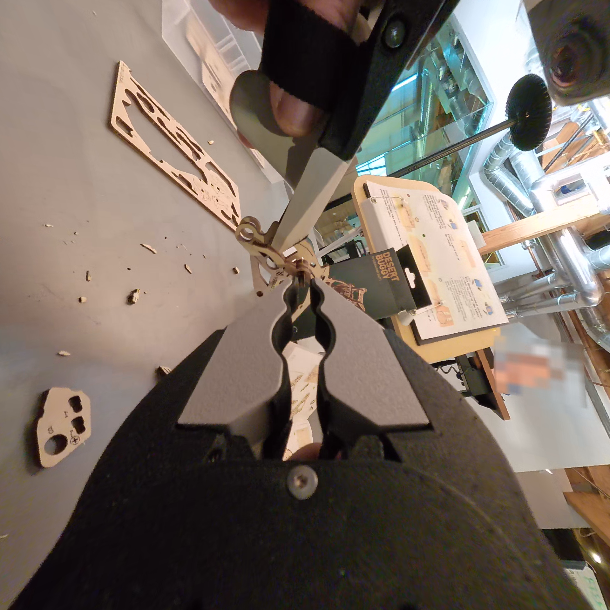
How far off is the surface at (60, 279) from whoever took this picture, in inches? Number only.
5.4
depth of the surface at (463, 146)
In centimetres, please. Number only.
166.6
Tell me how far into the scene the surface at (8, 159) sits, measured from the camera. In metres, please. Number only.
0.131
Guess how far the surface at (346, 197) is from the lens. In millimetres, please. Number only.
2035
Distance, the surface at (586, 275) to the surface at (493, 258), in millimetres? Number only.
1538
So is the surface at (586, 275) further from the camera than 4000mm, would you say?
no
